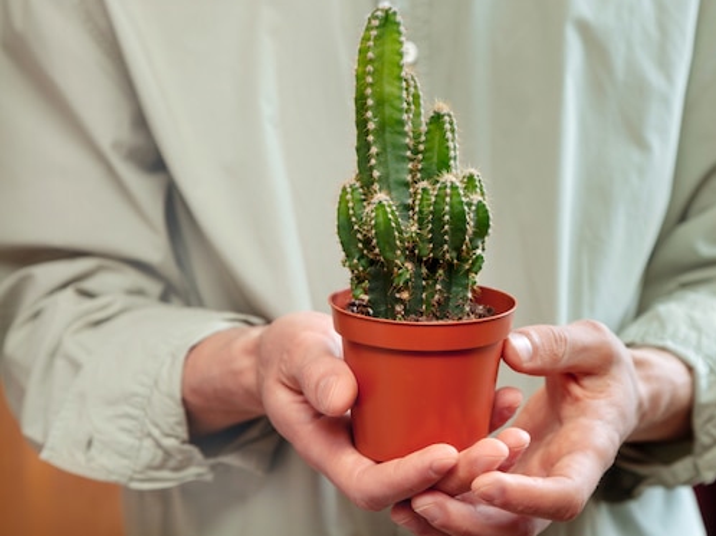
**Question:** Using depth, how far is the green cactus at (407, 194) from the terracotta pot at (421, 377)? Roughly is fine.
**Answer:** ~9 cm.

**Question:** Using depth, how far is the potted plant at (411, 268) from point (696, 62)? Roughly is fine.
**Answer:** ~32 cm.

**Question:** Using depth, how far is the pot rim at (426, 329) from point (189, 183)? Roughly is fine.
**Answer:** ~25 cm.

